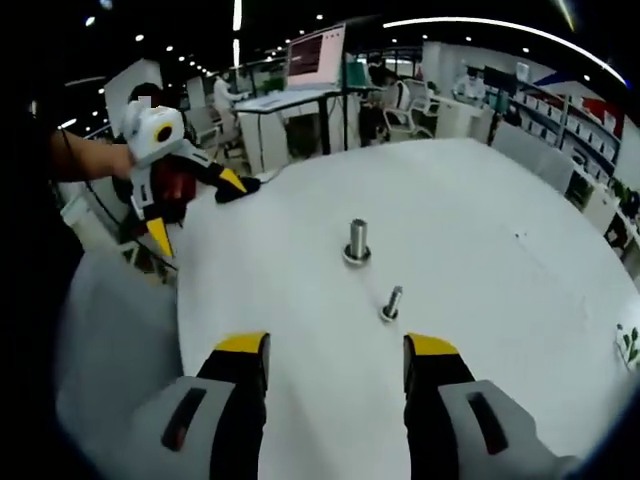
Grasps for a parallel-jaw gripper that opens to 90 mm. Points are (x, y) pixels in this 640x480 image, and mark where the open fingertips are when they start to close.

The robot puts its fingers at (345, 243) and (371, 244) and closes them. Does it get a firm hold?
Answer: Yes

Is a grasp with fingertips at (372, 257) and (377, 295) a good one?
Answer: No

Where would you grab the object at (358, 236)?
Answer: [[341, 239], [375, 245]]

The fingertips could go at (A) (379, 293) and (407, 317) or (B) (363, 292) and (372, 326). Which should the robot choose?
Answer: A

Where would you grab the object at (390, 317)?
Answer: [[382, 297], [402, 313]]

